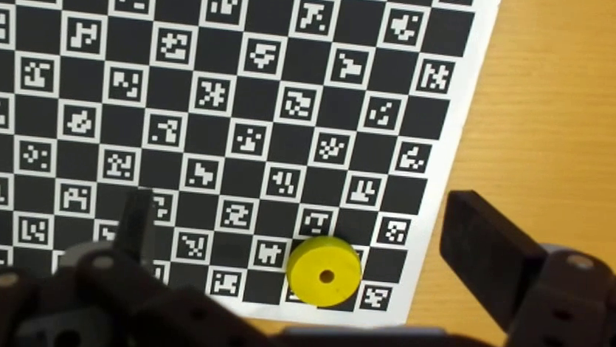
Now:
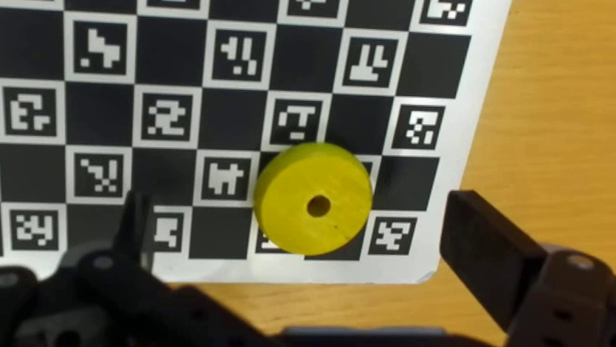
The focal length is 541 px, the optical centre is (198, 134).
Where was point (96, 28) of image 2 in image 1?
[200, 162]
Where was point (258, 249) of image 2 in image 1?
[287, 299]
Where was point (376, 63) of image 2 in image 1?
[367, 191]
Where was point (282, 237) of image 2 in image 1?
[302, 292]
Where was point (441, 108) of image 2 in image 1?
[408, 220]
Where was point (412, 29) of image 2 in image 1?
[390, 173]
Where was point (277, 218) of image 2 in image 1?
[300, 281]
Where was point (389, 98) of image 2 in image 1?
[375, 212]
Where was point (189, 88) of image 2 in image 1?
[251, 199]
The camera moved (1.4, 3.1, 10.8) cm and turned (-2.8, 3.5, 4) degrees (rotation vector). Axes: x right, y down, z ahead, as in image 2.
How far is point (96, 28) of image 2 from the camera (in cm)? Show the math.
Match in image 1: (200, 162)
Lens distortion: small
With the camera's turn undone = (200, 162) rotated by (2.8, -3.5, -4) degrees = (168, 137)
Shift in y = 137 - 28 = 109 px
Pixels from centre = 137 - 134 = 3 px
Depth = (focal length · move down - pixels from centre · move ahead) / shift = (541 · 3.1 - 3 · 10.8) / 109 = (1677.1 - 32.4) / 109 = 1644.7 / 109 = 15.1 cm
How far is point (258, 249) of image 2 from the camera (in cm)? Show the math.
Match in image 1: (287, 299)
Lens distortion: small
With the camera's turn undone = (287, 299) rotated by (2.8, -3.5, -4) degrees = (263, 264)
Shift in y = 264 - 249 = 15 px
Pixels from centre = 264 - 134 = 130 px
Depth = (focal length · move down - pixels from centre · move ahead) / shift = (541 · 3.1 - 130 · 10.8) / 15 = (1677.1 - 1404) / 15 = 273.1 / 15 = 18.2 cm
